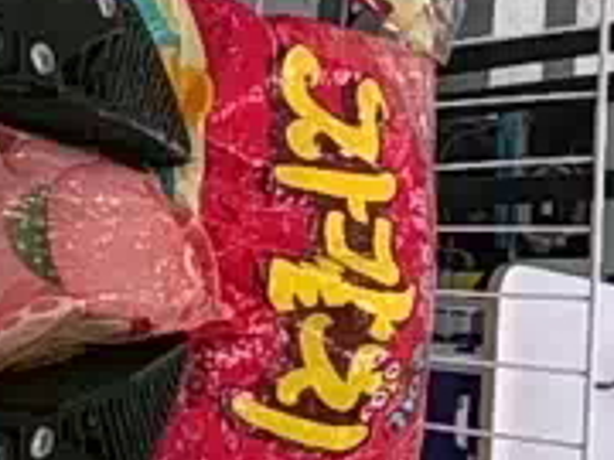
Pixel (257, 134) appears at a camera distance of 8 inches.
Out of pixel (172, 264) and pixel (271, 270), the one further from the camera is pixel (271, 270).
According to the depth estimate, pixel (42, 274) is 6 inches from the camera.
